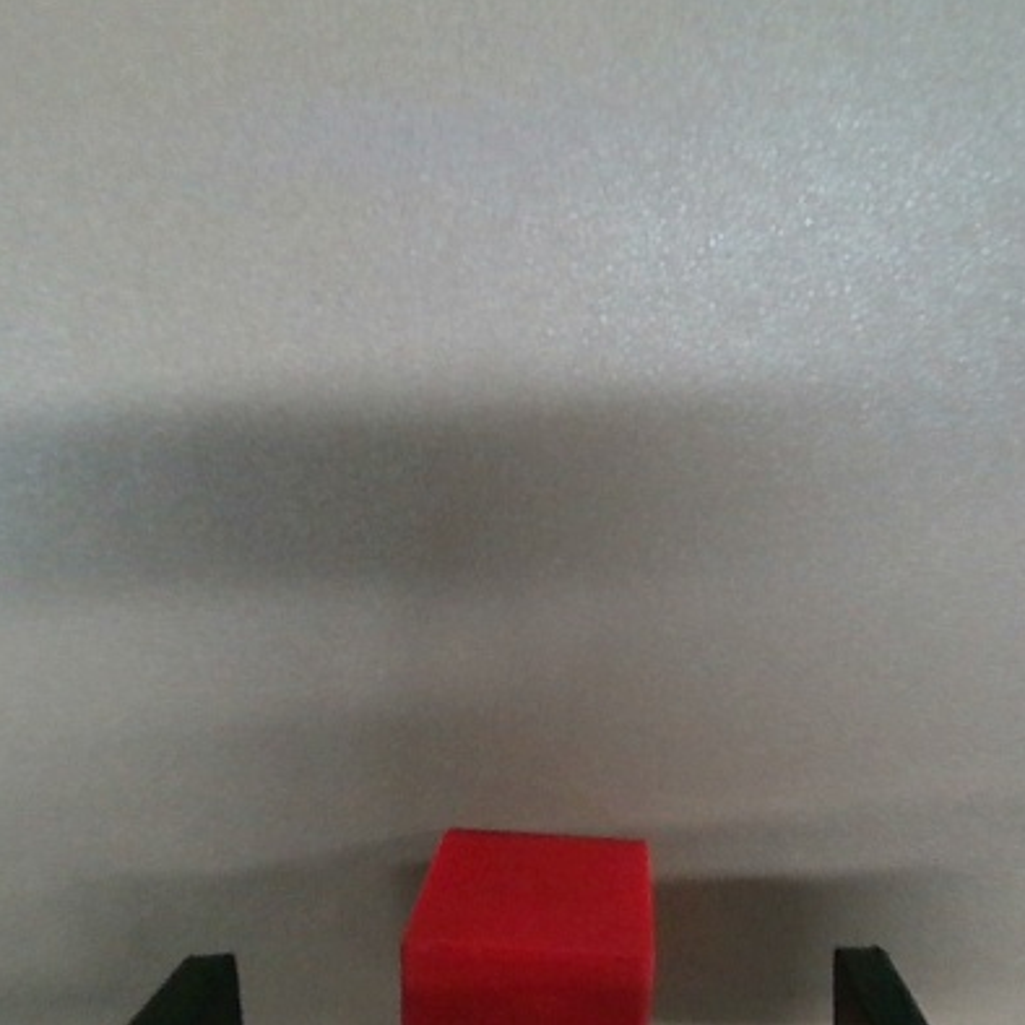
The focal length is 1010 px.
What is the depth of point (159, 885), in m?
0.167
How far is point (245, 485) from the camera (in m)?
0.151
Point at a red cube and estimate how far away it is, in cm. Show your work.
Position in the image: (524, 992)
Edge pixels: (401, 988), (650, 1004)
Apparent size = √((650 − 401)² + (1004 − 988)²) = 250 px
Physical size ≈ 3.3 cm
Depth = focal length × physical size / apparent size = 1010 × 3.3 / 250 = 13.3 cm
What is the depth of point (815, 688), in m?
0.157
